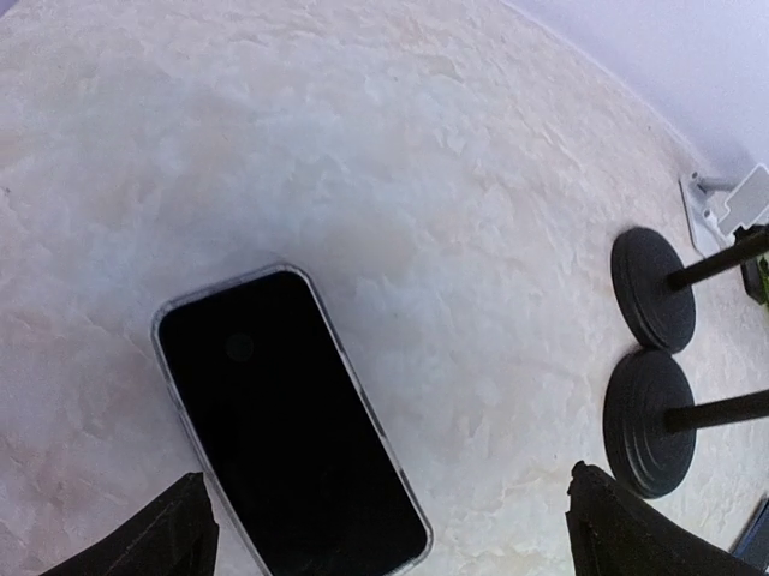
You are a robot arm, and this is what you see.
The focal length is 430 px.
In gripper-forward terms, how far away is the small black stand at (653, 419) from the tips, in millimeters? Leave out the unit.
115

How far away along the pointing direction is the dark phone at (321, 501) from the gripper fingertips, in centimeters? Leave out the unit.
4.6

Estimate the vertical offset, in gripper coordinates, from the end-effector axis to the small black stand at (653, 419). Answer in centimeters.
down 10.1

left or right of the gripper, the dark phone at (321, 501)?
left

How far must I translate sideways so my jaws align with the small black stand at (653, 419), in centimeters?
right 18.3

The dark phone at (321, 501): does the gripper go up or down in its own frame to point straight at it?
down

